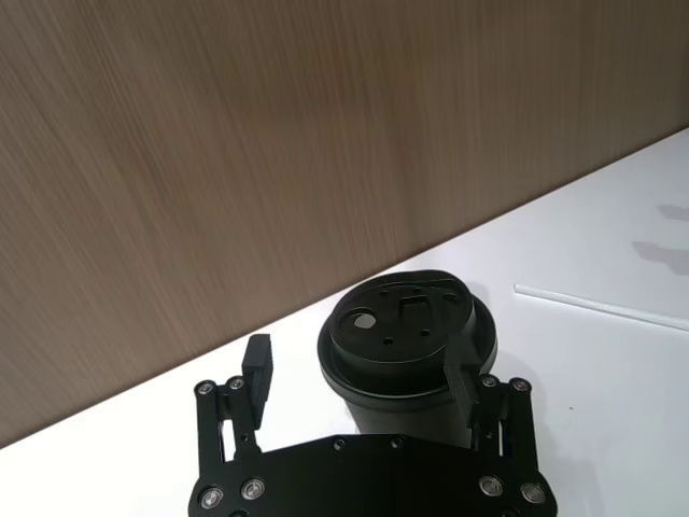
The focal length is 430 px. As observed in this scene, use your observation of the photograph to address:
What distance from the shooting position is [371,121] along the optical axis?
1.242ft

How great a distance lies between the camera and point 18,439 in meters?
0.348

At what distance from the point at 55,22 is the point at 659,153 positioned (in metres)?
0.656

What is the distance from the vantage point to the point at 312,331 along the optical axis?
15.33 inches

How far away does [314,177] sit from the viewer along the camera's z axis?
0.376 meters

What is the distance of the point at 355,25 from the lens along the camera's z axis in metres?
0.340

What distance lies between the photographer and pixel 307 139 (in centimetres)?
35.9

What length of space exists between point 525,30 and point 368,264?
0.279m

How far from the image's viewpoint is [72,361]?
1.126 ft

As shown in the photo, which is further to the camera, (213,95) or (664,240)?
(664,240)

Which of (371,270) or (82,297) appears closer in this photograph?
(82,297)

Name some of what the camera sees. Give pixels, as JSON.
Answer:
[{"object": "cup", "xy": [409, 324]}]

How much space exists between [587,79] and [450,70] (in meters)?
0.196

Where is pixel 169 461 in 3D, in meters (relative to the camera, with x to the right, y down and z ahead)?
(-0.124, 0.143, 0.300)

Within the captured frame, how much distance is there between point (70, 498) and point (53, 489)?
0.020 metres

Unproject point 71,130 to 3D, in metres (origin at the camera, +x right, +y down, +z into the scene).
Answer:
(-0.183, -0.088, 0.283)

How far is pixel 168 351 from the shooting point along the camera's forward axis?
0.377 metres

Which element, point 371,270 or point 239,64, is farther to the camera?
point 371,270
